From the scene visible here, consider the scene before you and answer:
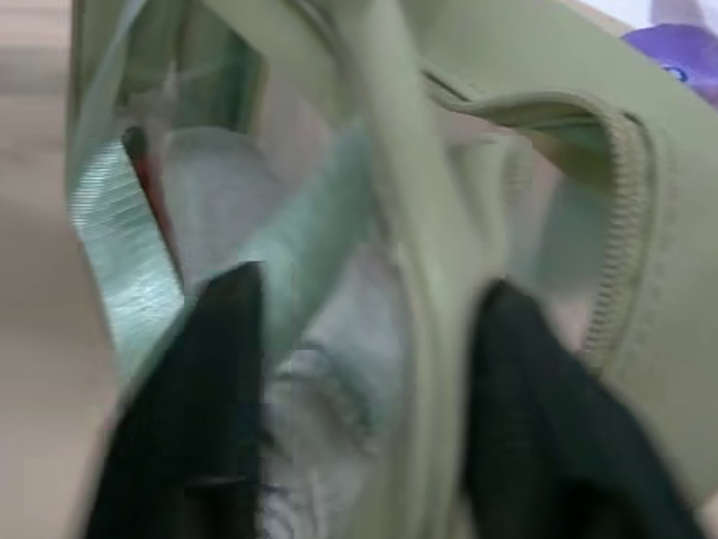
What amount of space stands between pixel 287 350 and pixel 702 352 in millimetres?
58

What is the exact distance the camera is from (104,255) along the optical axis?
0.179 m

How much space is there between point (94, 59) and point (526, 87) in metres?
0.144

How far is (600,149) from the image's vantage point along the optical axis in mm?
102

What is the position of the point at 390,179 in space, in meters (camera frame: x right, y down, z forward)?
(0.004, -0.012, 0.088)

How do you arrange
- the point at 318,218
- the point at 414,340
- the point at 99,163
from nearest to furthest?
the point at 414,340 → the point at 318,218 → the point at 99,163

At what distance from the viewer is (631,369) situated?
0.306ft

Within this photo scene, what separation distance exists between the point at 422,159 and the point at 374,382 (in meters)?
0.030

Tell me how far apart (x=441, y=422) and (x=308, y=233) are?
0.118 ft

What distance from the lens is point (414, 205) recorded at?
0.085 meters

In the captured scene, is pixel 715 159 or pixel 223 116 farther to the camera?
pixel 223 116

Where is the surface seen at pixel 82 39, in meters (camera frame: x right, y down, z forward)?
(-0.088, -0.073, 0.198)

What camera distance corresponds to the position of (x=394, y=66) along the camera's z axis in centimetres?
10.0

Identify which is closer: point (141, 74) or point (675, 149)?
point (675, 149)

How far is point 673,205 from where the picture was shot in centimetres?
9.5

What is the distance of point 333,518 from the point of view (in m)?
0.087

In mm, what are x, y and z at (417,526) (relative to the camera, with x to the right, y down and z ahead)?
(6, 28, 75)

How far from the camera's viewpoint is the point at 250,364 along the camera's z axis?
70 mm

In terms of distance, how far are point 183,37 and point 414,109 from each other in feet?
0.399

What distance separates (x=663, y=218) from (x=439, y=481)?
0.158 ft

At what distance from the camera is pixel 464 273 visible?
82 mm

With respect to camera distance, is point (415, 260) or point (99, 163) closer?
point (415, 260)

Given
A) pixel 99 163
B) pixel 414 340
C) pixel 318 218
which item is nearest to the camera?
pixel 414 340
